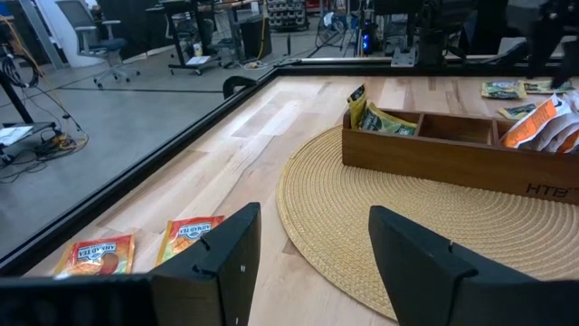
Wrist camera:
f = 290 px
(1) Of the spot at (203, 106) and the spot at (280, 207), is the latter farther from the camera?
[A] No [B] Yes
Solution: A
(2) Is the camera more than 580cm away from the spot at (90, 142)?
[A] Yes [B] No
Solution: B
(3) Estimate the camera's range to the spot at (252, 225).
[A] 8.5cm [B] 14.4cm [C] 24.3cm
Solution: A
